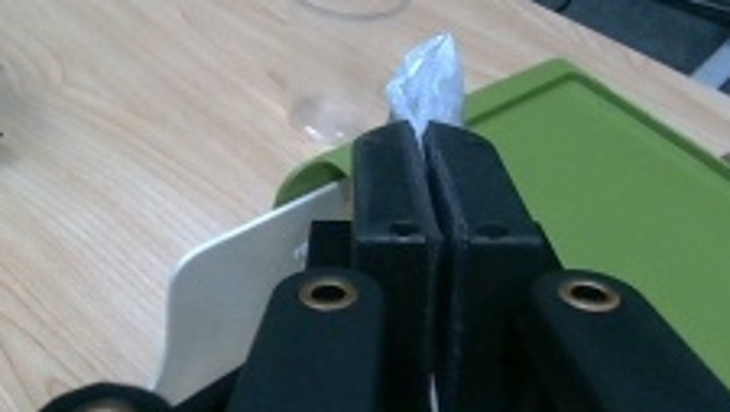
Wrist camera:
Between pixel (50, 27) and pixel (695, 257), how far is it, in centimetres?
42.1 centimetres
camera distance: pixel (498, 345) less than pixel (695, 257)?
Yep.
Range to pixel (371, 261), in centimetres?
8.1 centimetres or so.
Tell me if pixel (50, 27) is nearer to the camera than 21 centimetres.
Nope.
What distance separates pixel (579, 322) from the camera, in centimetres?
Roughly 6.9 centimetres.
